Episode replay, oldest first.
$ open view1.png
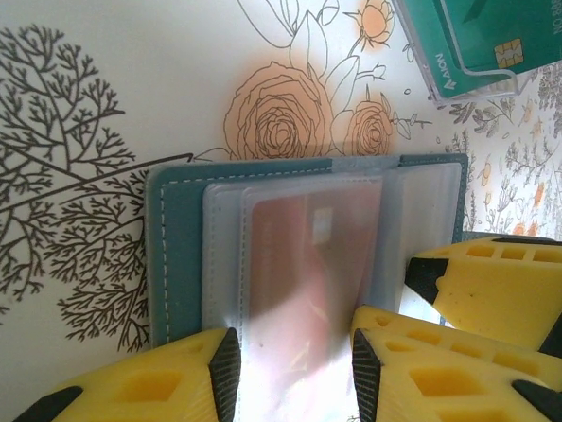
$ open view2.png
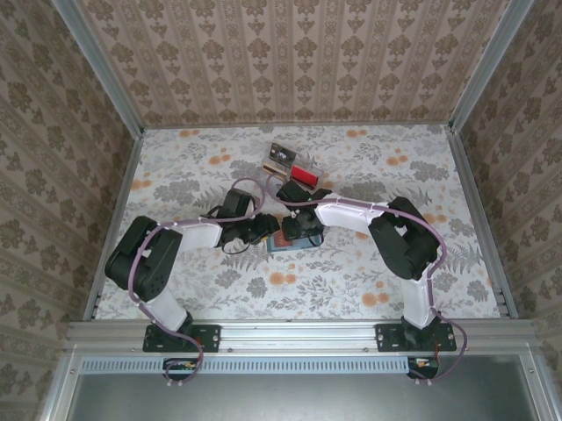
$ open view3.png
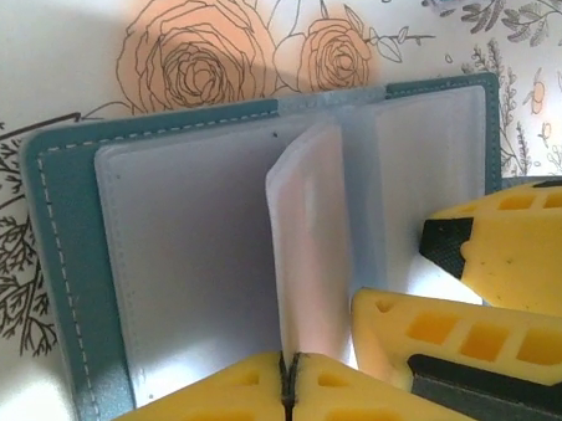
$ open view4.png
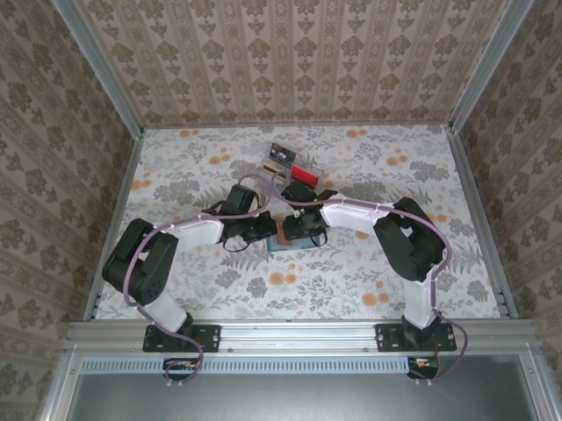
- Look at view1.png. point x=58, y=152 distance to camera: 69mm.
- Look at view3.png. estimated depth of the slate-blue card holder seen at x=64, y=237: 87mm.
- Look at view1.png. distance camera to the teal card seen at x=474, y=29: 128mm.
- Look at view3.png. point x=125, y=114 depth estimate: 99mm.
